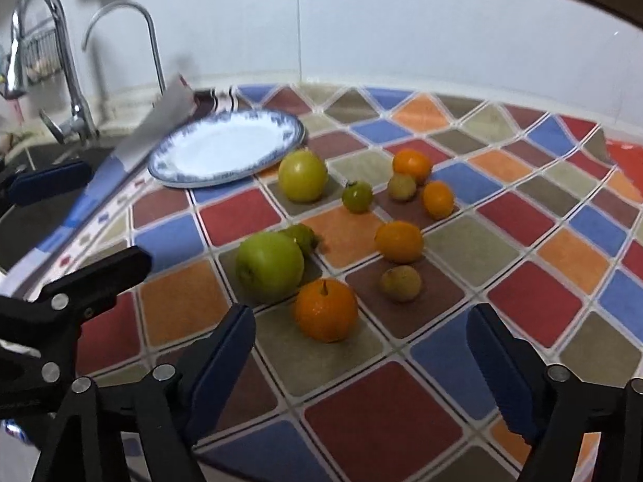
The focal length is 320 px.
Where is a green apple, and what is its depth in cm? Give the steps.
Position in the image: (270, 259)
Edge pixels: (254, 234), (285, 296)
Apparent size = sqrt((285 - 254)^2 + (296 - 234)^2) = 69 px
True size: about 4.7 cm
Depth = focal length * true size / apparent size = 320 * 4.7 / 69 = 21.8 cm
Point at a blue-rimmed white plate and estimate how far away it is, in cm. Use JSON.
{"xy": [221, 148], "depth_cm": 40.3}
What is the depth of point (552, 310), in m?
0.21
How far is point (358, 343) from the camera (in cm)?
19.9
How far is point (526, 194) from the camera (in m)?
0.34
